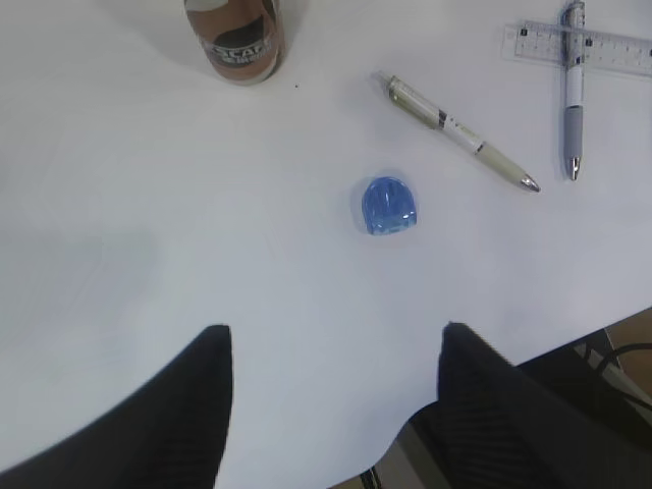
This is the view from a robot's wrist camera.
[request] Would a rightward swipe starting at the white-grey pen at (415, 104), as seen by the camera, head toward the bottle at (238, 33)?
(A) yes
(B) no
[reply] B
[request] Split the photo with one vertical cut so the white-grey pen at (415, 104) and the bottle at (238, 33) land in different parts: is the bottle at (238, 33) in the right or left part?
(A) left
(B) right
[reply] A
